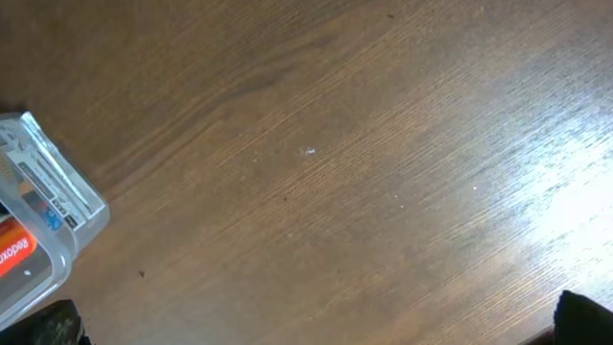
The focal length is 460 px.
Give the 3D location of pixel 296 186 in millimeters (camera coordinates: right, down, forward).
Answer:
(-8, 11, 368)

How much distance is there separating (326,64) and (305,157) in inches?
2.90

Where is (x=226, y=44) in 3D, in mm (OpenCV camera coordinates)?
(-60, -96, 338)

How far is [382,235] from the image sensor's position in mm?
379

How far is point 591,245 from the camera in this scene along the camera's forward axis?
0.380 meters

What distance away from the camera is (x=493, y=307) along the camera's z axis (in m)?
0.396

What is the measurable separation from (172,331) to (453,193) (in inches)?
10.56

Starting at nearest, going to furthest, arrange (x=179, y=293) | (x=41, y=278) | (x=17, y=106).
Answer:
(x=41, y=278)
(x=17, y=106)
(x=179, y=293)

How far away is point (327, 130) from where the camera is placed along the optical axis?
0.355m

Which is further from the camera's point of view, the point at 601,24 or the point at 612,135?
the point at 612,135

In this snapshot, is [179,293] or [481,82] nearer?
[481,82]

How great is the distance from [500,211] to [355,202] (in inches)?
4.65

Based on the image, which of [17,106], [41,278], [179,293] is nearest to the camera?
[41,278]

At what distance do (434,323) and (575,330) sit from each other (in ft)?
1.115

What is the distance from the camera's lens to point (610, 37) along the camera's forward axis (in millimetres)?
336

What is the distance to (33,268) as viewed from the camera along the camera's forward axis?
33.3 cm

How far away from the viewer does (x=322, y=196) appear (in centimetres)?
37.0

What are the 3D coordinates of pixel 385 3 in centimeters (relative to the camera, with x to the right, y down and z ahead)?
(5.8, -12.3, 33.0)

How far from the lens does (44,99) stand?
0.349 metres

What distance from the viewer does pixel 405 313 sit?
15.67 inches

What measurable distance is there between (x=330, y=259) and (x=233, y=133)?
0.132 metres

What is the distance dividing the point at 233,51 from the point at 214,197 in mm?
117

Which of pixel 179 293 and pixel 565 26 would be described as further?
pixel 179 293
